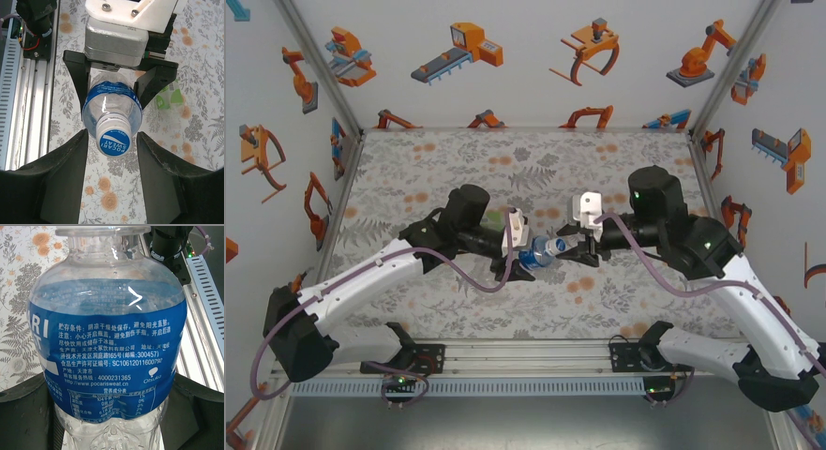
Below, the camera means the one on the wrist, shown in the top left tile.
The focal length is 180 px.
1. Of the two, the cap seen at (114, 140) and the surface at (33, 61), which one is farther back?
the surface at (33, 61)
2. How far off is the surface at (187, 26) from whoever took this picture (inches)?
25.4 in
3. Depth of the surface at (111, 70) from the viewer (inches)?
9.8 in
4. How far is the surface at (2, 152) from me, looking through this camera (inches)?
16.9 in
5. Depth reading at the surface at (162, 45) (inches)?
5.0 in
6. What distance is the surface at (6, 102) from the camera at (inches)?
18.2 in
